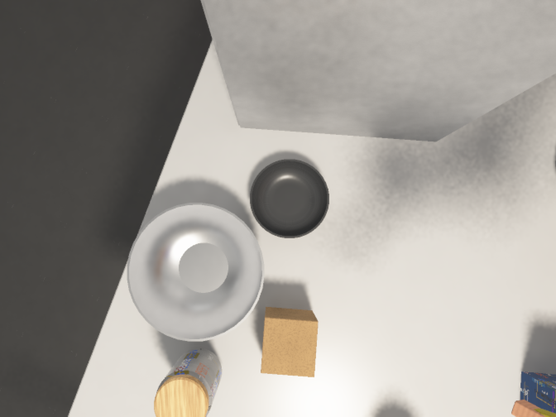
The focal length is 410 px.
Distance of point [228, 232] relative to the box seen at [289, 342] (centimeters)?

17.9 cm

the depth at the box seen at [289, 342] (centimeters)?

53.6 cm

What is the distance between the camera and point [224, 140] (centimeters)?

63.4 cm

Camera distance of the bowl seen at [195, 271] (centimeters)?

61.6 cm

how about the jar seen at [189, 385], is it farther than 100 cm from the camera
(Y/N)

N

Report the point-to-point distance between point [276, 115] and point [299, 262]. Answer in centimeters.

22.0 cm

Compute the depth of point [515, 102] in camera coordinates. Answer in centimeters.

64.5 cm

